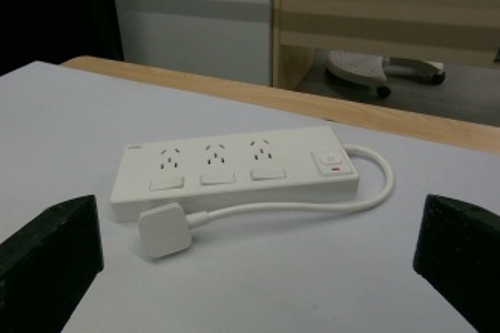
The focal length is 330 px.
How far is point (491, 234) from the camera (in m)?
0.071
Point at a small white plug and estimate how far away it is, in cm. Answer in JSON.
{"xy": [164, 230], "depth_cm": 25.1}
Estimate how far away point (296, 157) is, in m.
0.306
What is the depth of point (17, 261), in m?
0.062
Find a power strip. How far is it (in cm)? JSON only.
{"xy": [209, 172], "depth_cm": 29.9}
